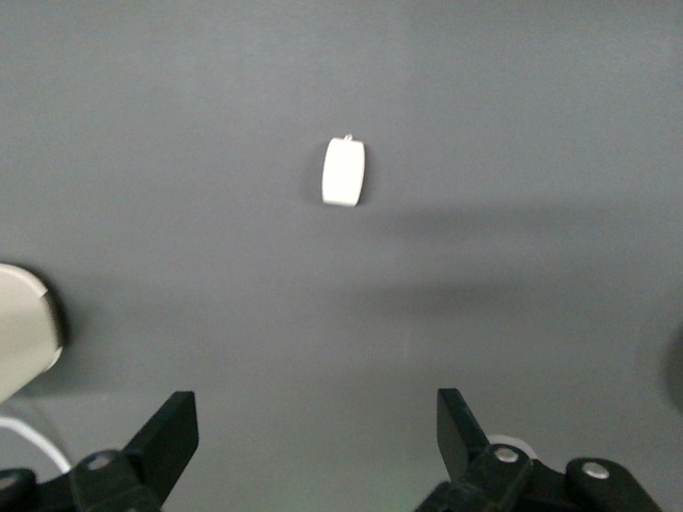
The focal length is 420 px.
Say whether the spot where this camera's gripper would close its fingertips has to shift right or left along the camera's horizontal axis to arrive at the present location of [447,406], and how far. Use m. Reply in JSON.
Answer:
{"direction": "right", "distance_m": 0.044}

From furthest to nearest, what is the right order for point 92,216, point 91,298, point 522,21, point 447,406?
point 91,298
point 92,216
point 522,21
point 447,406

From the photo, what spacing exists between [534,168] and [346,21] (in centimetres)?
23.0

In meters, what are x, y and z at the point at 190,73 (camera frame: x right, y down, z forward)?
(-0.149, -0.181, 0.396)

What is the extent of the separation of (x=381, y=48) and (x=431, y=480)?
20.37 inches

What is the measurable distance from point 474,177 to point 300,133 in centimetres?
18.0

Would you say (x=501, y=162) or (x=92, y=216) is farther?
(x=92, y=216)

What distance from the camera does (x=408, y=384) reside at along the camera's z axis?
0.495 metres

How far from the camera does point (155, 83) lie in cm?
40.0

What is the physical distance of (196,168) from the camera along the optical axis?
42.4 centimetres

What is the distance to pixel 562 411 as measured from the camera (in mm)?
500

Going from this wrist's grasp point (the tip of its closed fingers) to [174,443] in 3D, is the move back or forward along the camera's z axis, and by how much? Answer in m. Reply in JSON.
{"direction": "back", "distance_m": 0.032}

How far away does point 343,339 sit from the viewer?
0.479 m

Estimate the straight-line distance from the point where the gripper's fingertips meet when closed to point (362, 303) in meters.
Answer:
0.302

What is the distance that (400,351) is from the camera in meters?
0.482

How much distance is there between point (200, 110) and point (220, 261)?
158 mm

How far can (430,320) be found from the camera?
468 millimetres

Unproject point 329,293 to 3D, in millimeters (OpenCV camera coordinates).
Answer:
(-17, 37, 462)

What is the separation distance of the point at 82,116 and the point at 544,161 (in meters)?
0.465

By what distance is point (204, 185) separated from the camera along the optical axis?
1.409 ft

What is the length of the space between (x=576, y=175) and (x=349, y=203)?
0.231 m

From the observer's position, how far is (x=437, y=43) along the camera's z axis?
381mm

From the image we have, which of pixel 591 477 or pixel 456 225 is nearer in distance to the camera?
pixel 591 477

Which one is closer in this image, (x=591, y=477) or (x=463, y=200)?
(x=591, y=477)

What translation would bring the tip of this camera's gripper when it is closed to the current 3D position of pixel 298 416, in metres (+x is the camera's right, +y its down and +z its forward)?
(-0.048, 0.133, 0.351)

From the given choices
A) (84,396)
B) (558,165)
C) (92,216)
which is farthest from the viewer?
(84,396)

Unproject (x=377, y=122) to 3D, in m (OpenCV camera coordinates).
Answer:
(0.032, -0.136, 0.405)
